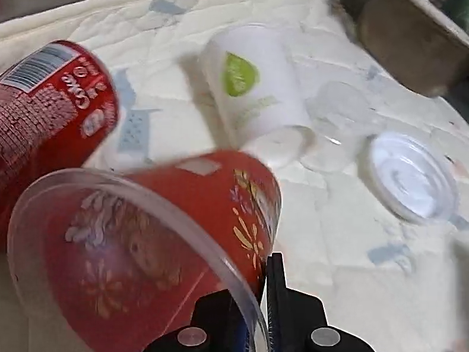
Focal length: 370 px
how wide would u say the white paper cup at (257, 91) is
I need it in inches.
2.1 in
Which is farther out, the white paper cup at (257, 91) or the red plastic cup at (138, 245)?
the white paper cup
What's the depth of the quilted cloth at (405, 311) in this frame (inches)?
8.9 in
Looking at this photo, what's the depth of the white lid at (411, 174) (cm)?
32.3 cm
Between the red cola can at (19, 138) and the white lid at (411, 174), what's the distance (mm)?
310 mm
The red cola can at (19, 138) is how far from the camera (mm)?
131 mm
